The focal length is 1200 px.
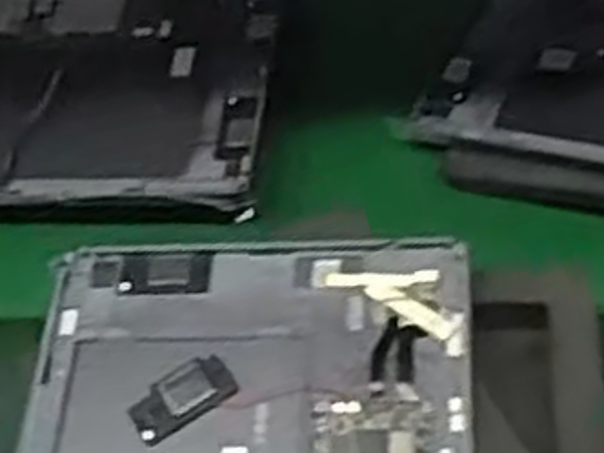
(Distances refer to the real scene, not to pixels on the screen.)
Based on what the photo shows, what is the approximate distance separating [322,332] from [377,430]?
1.86 inches

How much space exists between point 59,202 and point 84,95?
0.226 feet

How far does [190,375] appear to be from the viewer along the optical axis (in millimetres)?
460

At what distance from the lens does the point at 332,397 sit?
1.464ft

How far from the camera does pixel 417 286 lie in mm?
468

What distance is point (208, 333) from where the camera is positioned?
18.49 inches

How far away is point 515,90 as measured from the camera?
23.20 inches

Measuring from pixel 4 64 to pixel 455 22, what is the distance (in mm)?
243

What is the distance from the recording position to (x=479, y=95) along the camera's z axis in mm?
593

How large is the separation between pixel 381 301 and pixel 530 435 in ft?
0.253

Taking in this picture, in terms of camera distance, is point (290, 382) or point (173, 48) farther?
point (173, 48)

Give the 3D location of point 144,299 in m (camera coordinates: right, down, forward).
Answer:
(-0.062, 0.029, 0.483)

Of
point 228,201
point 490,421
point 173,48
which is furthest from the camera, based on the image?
point 173,48

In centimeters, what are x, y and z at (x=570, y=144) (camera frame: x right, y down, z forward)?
(12.7, -3.9, 55.9)

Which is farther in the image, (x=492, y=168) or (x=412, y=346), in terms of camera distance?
(x=492, y=168)

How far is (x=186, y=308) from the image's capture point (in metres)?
0.478

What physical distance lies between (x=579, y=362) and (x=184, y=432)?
0.511 feet

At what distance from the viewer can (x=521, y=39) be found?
0.609 meters

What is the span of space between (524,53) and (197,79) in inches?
6.61

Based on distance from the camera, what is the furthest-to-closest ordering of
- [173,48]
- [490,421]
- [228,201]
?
1. [173,48]
2. [228,201]
3. [490,421]

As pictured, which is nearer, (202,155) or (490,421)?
(490,421)

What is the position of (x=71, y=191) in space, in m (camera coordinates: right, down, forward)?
(-0.112, -0.017, 0.591)

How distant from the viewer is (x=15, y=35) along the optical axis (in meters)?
0.654
